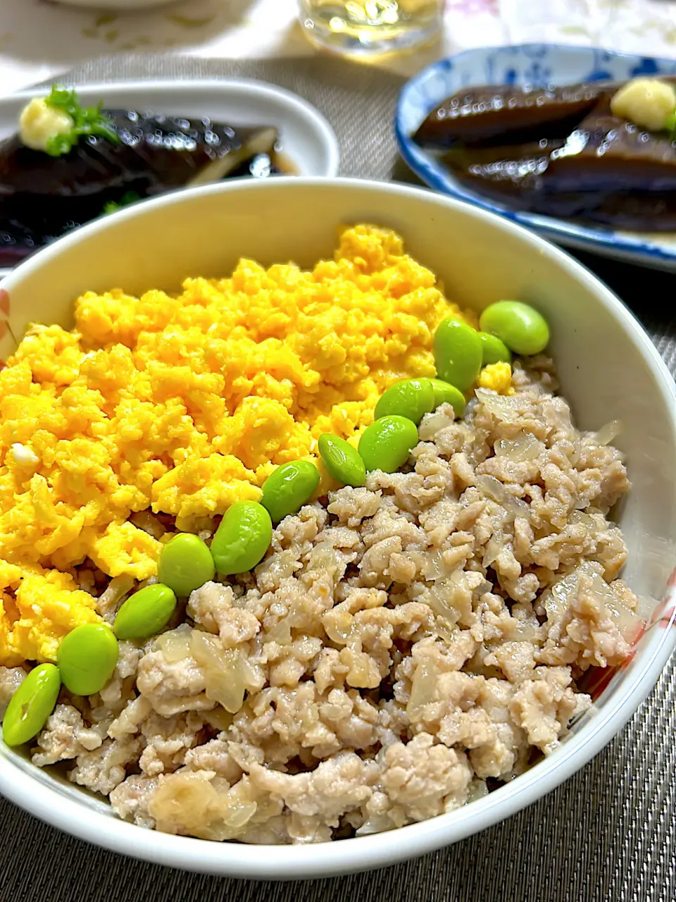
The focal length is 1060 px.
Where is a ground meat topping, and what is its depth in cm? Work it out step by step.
Location: (374, 643)
Edges: (113, 805), (627, 489)
Size in pixels = sqrt((627 - 113)**2 + (805 - 489)**2) = 603 px
Actual size ~ 11.6 cm
Distance = focal length * actual size / size in pixels = 1060 * 11.6 / 603 = 20.4 cm
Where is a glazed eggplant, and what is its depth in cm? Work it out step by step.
Location: (508, 115)
Edges: (415, 132), (607, 89)
Size in pixels = sqrt((607 - 415)**2 + (132 - 89)**2) = 197 px
Actual size ~ 6.3 cm
Distance = focal length * actual size / size in pixels = 1060 * 6.3 / 197 = 33.9 cm
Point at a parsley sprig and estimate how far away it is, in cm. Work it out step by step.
Location: (79, 121)
Edges: (45, 99), (117, 142)
Size in pixels = sqrt((117 - 45)**2 + (142 - 99)**2) = 84 px
Actual size ~ 2.6 cm
Distance = focal length * actual size / size in pixels = 1060 * 2.6 / 84 = 32.8 cm
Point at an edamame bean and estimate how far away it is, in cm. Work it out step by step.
Location: (457, 353)
Edges: (451, 316), (463, 390)
Size in pixels = sqrt((463 - 451)**2 + (390 - 316)**2) = 75 px
Actual size ~ 1.7 cm
Distance = focal length * actual size / size in pixels = 1060 * 1.7 / 75 = 24.0 cm
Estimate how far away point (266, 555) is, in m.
0.22
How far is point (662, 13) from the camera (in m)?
0.42
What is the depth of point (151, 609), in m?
0.21
